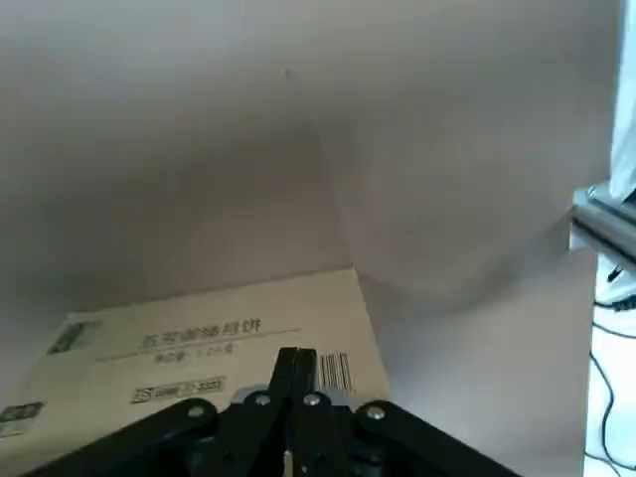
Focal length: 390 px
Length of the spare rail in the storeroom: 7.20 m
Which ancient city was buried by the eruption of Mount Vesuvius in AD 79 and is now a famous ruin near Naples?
The city was Pompeii.

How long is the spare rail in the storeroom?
7.20 m

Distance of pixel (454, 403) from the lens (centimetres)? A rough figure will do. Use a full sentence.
Seen from the camera, pixel (454, 403) lies at a depth of 57 centimeters.

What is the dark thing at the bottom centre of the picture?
Your gripper

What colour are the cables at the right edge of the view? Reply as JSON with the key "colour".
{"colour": "black"}

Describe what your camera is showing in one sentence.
A black gripper is in front of a cardboard surface with printed text and a barcode, with plain greyish surfaces around it and some dark cables at the right edge.

